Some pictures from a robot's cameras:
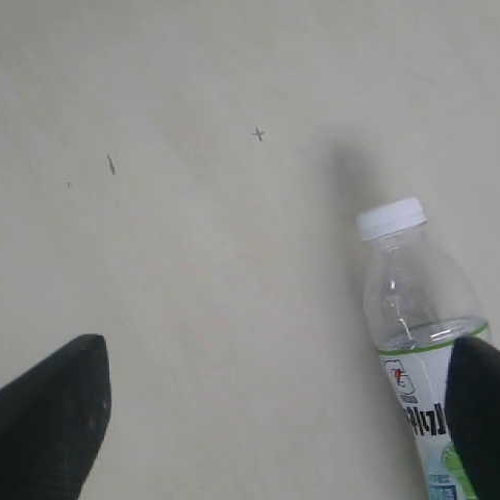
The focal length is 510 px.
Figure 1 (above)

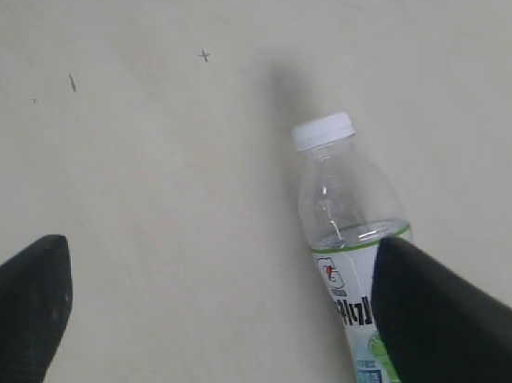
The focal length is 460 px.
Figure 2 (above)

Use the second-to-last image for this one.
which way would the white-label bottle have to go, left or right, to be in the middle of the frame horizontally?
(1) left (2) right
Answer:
1
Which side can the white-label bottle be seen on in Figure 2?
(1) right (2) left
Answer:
1
